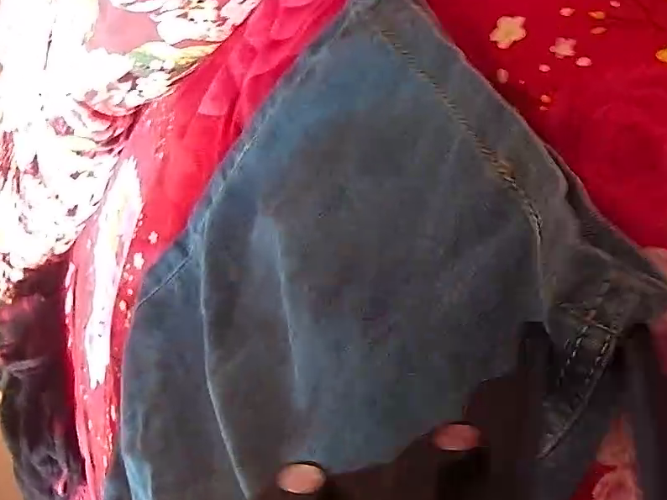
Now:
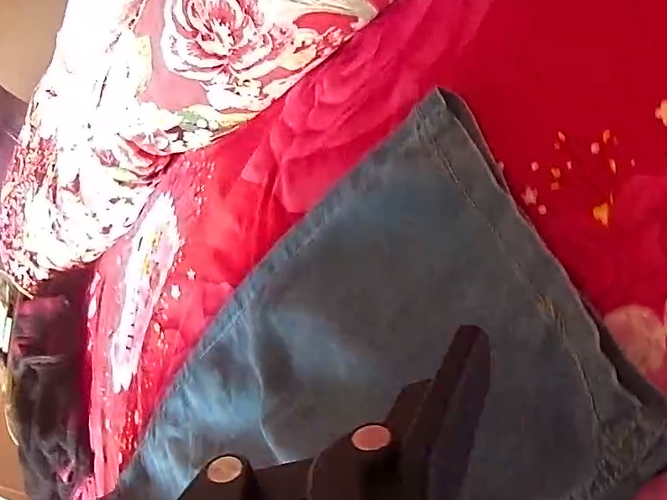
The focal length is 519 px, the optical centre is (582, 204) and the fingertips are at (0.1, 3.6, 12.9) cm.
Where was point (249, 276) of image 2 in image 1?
[190, 217]
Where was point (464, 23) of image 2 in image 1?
out of view
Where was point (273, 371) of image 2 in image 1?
[218, 324]
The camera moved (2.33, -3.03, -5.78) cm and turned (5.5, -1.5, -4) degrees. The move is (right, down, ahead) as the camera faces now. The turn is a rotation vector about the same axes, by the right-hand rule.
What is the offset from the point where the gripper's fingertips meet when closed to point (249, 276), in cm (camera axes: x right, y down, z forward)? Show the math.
Same point in image 1: (190, 217)
Lens distortion: too large to triangulate
Depth by eye ~ 27.1 cm
Right of the camera ~ -20.7 cm
Down from the camera ~ 4.5 cm
Offset = (right, down, depth) - fingertips = (-20.7, 4.5, 27.1) - (0.1, 3.6, 12.9) = (-20.8, 0.9, 14.2) cm
Is that point where the fingertips would close? no
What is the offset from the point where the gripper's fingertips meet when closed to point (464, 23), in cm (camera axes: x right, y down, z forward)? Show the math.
Same point in image 1: out of view, so can't triangulate
Depth by eye ~ 29.1 cm
Right of the camera ~ -7.0 cm
Down from the camera ~ -10.9 cm
Offset = (right, down, depth) - fingertips = (-7.0, -10.9, 29.1) - (0.1, 3.6, 12.9) = (-7.1, -14.5, 16.2) cm
Is that point where the fingertips would close? no
